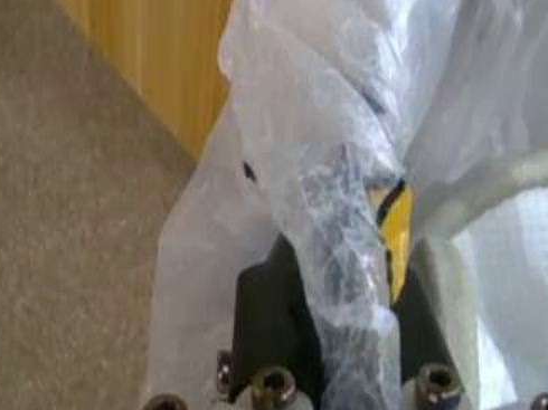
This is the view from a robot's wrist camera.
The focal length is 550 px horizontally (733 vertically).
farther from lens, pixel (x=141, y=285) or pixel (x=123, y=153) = Pixel (x=123, y=153)
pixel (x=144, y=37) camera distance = 520mm
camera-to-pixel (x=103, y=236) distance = 470mm
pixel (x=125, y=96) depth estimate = 566mm
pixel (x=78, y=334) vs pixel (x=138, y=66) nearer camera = Pixel (x=78, y=334)
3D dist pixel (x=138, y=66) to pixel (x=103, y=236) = 145mm
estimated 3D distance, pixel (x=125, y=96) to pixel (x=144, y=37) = 65mm
